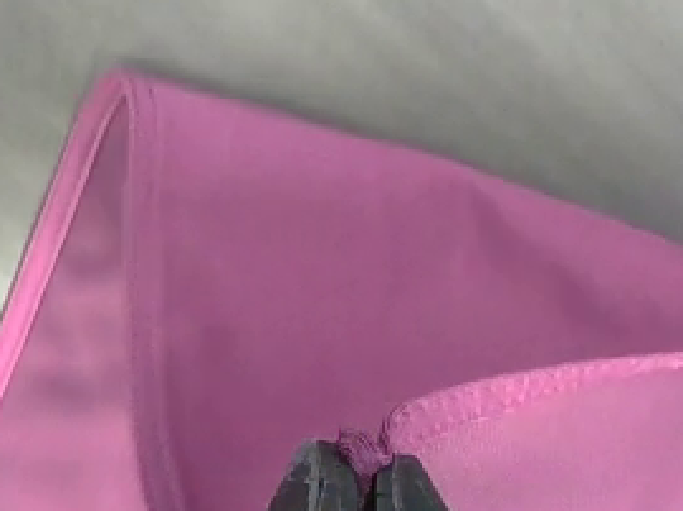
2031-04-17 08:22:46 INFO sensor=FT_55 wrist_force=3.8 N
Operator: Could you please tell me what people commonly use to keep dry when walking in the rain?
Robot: An umbrella or a raincoat
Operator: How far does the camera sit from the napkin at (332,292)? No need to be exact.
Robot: Looks like 10 inches.
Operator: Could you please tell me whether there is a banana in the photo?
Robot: No, there is no banana in the photo.
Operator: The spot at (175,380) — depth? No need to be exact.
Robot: About 10 inches.
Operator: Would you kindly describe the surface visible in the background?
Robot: It is a plain greyish surface that looks slightly blurry.
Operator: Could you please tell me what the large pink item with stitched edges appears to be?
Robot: It appears to be a piece of pink fabric, such as a cloth or napkin, with hemmed edges.
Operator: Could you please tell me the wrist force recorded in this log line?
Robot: 3.8 N
